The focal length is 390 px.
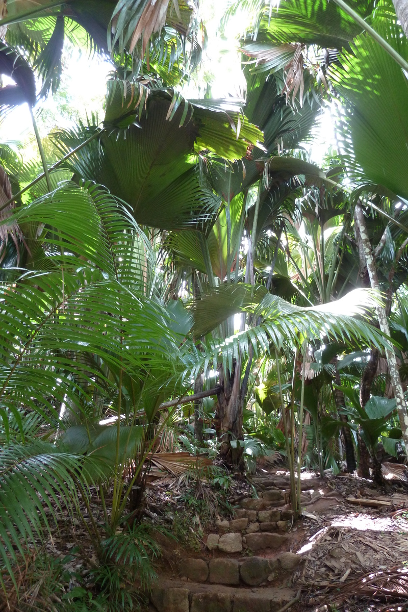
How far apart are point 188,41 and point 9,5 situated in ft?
4.38

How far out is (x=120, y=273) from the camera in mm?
1650

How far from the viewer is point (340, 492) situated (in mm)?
3969

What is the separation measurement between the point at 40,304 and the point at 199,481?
2681mm

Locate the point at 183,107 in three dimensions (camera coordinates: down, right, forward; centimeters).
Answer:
(-147, -15, 292)

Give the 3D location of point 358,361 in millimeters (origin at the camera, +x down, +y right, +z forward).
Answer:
(749, 2070, 5266)

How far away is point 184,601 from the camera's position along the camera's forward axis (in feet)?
8.31

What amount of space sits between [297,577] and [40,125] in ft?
24.7

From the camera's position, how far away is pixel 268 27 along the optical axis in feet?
9.30

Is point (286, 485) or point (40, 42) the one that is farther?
point (286, 485)

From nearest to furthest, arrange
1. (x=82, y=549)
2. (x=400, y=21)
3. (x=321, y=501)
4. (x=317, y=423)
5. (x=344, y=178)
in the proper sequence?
(x=400, y=21), (x=82, y=549), (x=344, y=178), (x=321, y=501), (x=317, y=423)

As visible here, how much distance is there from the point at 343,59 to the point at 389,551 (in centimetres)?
305

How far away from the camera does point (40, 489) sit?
4.32 ft

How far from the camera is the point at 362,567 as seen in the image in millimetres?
2480

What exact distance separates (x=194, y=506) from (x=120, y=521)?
1036mm

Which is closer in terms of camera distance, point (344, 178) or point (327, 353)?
point (344, 178)

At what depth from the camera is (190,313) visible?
3.05 metres

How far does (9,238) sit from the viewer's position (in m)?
3.62

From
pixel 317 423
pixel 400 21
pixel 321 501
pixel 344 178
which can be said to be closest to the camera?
pixel 400 21

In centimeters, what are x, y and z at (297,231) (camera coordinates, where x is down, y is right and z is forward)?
(-100, 126, 529)

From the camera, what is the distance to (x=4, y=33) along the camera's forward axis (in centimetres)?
307

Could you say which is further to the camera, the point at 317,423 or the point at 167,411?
the point at 317,423

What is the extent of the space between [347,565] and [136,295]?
7.65 ft
